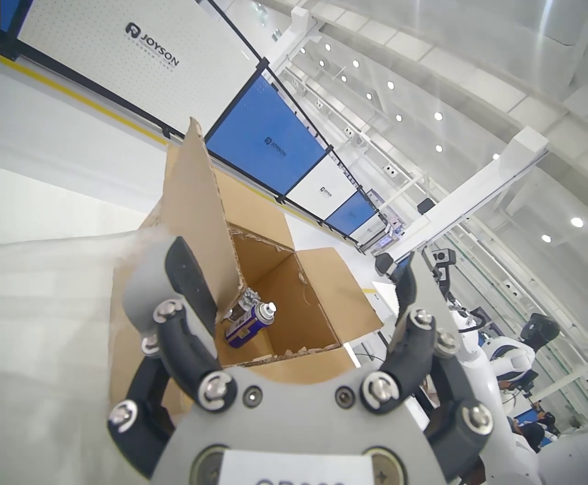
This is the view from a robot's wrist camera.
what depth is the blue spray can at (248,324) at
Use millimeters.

about 380 mm

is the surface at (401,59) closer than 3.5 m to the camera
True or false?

false

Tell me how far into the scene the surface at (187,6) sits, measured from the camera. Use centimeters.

about 144.7 cm

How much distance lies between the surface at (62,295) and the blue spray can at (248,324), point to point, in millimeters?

about 260 mm

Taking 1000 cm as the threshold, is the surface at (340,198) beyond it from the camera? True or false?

false

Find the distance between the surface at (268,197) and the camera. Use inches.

about 128.6 in

